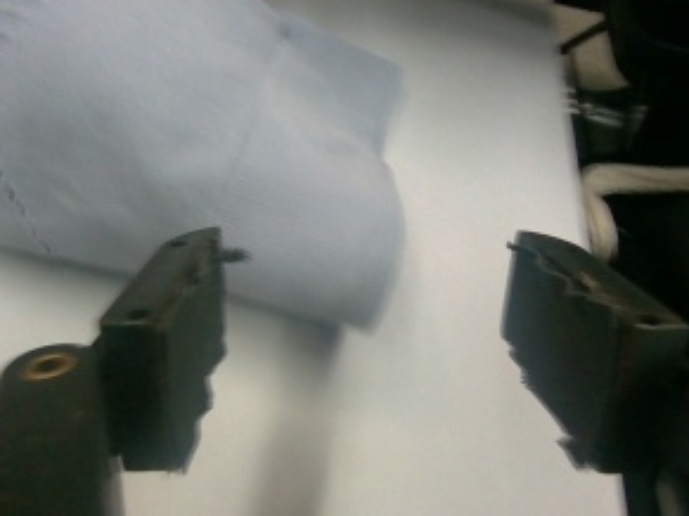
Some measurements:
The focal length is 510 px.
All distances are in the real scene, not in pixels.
Judging from the image, how far is point (164, 24) from point (361, 469)?
Answer:
6.1 inches.
quick check: point (408, 202) or point (164, 24) closer to cam?
Answer:
Point (164, 24).
depth of point (555, 481)
Answer:
6.7 inches.
If I drew a straight line from point (668, 365) to point (555, 481), how long would it be?
Answer:
4.7 inches.
Relative to point (668, 365), how far back does point (493, 24) sit?
Answer:
8.8 inches.
What distance separates point (493, 24) from point (240, 285)?
Answer:
8.9 inches.
